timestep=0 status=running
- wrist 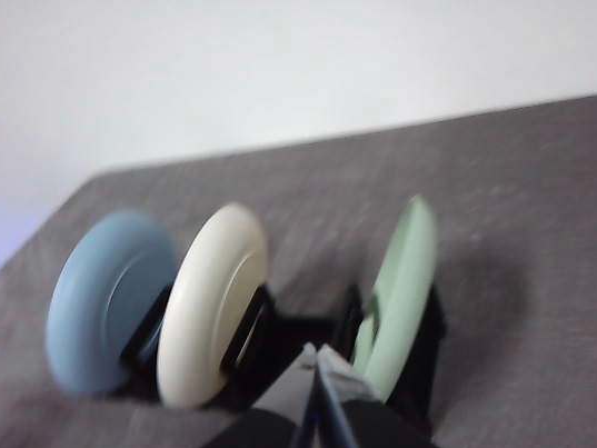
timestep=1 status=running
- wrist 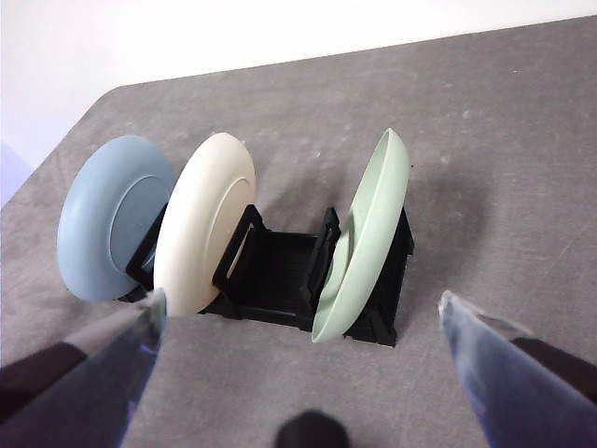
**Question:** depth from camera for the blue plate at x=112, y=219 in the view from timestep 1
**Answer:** 16.8 in

